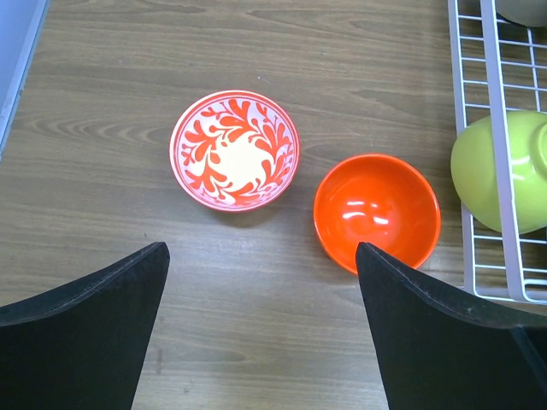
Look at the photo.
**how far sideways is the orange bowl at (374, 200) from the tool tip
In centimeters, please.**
right: 10.2 cm

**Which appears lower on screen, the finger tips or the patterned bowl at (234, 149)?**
the finger tips

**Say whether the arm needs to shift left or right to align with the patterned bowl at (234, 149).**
left

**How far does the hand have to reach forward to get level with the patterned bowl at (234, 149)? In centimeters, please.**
18.2 cm

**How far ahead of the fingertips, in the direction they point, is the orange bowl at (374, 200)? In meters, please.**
0.131 m

